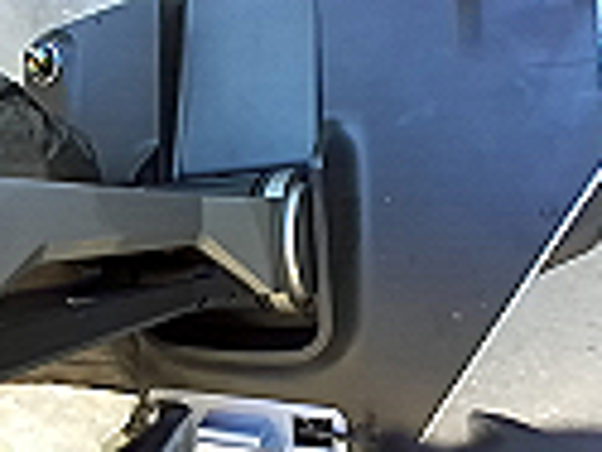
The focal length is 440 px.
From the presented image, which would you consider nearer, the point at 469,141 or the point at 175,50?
the point at 469,141

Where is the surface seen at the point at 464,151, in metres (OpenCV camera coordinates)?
(0.140, -0.064, 0.384)

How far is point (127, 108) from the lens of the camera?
20.18 inches

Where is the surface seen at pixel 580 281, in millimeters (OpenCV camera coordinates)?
(367, 73, 599)

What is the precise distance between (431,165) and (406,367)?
17.7 cm

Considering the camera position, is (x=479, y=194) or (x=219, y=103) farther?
(x=219, y=103)

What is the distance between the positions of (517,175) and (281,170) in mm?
202

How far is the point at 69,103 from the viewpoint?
53.4 centimetres

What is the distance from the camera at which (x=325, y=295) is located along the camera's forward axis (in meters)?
0.38

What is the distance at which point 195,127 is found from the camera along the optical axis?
1.644 ft

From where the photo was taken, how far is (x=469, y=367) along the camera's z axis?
1.195ft

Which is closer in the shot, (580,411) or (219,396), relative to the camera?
(219,396)

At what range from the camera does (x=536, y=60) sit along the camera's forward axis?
14.64 inches

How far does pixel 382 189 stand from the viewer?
395mm

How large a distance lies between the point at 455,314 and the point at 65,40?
0.55 metres

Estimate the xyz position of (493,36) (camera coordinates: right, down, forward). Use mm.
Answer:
(163, -163, 383)

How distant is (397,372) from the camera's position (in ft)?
1.26

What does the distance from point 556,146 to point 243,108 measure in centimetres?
30.1

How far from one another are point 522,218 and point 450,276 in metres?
0.07

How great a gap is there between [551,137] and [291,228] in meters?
0.22

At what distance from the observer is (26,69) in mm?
547
